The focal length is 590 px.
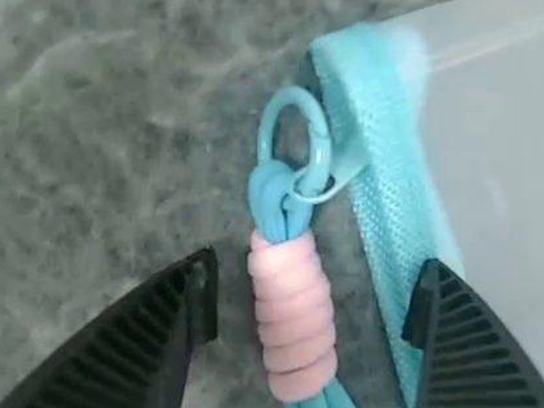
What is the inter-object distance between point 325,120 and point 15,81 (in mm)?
63

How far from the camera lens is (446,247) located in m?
0.136

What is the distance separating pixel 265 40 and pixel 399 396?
0.293ft

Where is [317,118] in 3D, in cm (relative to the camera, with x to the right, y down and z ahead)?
(0.9, -1.7, 11.9)

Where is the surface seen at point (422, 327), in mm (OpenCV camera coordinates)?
(29, 24, 117)

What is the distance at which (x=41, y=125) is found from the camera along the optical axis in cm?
11.7

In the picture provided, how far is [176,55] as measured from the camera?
0.118 m

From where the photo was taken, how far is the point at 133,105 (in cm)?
11.9

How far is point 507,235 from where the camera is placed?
0.139m

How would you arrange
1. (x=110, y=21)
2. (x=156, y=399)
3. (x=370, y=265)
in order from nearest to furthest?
(x=156, y=399), (x=110, y=21), (x=370, y=265)

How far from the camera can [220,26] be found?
11.8 cm

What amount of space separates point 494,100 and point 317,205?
0.149 feet

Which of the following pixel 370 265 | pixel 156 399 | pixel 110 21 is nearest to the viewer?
pixel 156 399

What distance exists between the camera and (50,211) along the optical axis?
121 mm

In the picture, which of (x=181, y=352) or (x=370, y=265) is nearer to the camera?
(x=181, y=352)

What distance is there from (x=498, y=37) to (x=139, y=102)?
78 mm

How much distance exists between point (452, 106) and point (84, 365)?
9.1 cm

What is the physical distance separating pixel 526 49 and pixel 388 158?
0.039m

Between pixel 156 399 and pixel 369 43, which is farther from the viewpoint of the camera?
pixel 369 43

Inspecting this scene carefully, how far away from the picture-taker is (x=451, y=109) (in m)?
0.130

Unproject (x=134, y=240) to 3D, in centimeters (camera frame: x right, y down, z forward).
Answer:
(-2.9, 0.8, 12.5)

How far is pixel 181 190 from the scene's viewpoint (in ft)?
0.406
